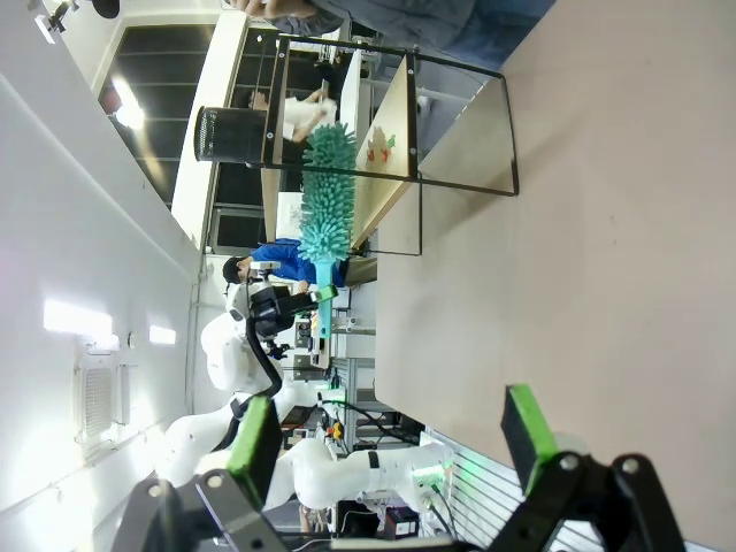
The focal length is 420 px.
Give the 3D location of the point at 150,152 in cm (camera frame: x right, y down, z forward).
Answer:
(-289.7, -175.6, 476.5)

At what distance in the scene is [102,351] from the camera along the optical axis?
8.758 ft

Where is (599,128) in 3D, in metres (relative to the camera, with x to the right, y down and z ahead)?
(0.243, -0.165, 0.367)

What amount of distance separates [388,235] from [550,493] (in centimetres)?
113.9

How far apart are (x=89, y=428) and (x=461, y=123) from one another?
302.9cm

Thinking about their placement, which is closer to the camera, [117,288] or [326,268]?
[326,268]

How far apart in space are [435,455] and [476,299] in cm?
57.3

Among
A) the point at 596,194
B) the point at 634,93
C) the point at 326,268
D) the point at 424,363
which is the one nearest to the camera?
the point at 634,93

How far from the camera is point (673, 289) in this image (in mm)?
277

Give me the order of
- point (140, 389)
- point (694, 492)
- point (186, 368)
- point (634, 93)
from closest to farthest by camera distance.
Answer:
1. point (694, 492)
2. point (634, 93)
3. point (140, 389)
4. point (186, 368)

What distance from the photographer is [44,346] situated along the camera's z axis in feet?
6.163

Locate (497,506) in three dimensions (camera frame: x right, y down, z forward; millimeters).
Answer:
(266, 459, 745)

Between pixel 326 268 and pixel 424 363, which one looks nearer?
pixel 326 268

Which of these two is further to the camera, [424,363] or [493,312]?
[424,363]

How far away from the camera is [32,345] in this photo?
1.757 meters

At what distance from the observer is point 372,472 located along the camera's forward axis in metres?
0.984

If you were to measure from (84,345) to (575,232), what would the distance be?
2999 mm

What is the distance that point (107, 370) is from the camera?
8.996 feet

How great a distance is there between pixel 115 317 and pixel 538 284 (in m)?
3.296

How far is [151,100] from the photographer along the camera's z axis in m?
4.788

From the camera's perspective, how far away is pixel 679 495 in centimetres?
23.3

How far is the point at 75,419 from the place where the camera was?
7.148ft

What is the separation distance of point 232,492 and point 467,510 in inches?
37.14
